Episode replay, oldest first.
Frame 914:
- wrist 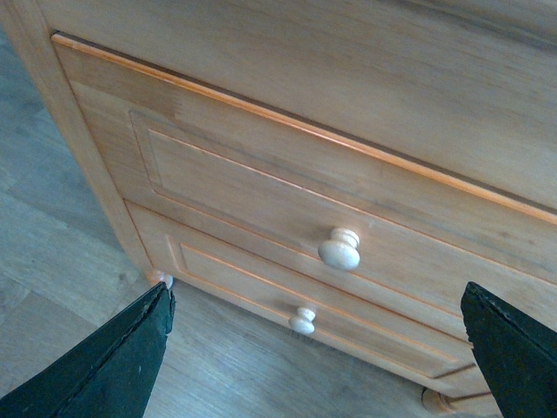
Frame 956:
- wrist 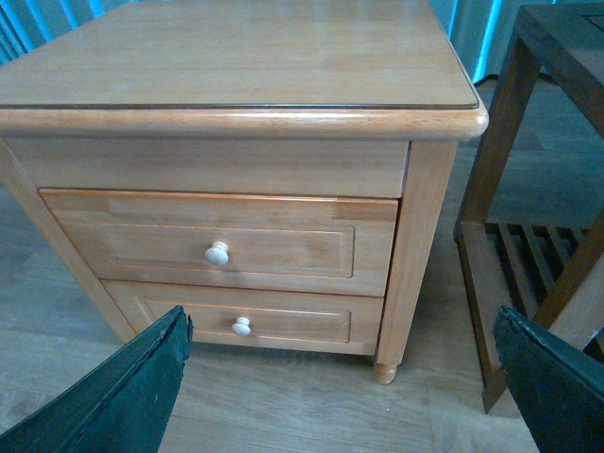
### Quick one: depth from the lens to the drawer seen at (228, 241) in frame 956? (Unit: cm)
40.8cm.

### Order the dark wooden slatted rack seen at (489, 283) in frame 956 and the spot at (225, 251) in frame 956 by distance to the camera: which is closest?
The spot at (225, 251) in frame 956.

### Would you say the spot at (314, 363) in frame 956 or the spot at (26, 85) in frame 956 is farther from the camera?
The spot at (314, 363) in frame 956.

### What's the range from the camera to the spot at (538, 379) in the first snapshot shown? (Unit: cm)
7.3cm.

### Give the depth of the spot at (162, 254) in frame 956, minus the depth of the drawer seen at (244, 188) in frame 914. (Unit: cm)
21.8cm.

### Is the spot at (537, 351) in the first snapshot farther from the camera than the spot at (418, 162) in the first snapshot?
No.

